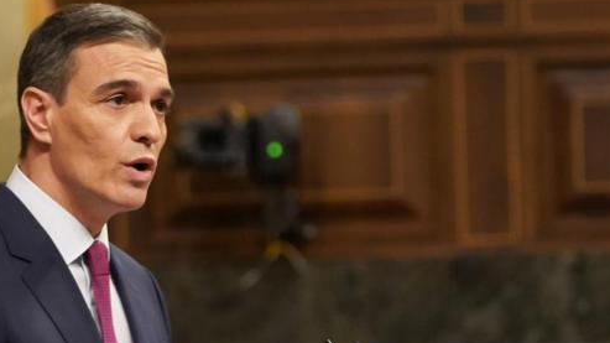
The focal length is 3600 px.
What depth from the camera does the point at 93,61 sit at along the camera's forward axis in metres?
3.68

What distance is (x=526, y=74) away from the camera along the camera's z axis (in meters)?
11.8

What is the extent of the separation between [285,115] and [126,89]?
778 cm

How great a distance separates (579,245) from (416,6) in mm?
970

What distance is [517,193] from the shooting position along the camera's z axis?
11.7 m

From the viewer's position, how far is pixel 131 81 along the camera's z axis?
12.1 feet

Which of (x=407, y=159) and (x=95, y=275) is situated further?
(x=407, y=159)

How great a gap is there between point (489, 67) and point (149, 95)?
8.11 meters

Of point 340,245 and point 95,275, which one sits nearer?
point 95,275

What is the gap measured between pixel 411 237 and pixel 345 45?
0.68 metres

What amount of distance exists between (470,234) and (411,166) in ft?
1.03

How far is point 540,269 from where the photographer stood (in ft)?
37.8

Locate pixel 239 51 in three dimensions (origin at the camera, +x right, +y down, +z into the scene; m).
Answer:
(-0.22, -0.40, 11.92)

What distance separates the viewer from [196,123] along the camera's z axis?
11.5 metres

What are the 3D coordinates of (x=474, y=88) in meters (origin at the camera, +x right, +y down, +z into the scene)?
(0.55, -0.27, 11.78)

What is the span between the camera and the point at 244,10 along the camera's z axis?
469 inches

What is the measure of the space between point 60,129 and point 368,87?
8230 mm

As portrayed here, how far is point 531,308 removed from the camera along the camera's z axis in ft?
37.8

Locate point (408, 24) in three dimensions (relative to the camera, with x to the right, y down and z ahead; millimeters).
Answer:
(342, -484, 11844)

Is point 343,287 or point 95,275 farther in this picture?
point 343,287

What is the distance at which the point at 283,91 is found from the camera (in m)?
11.9
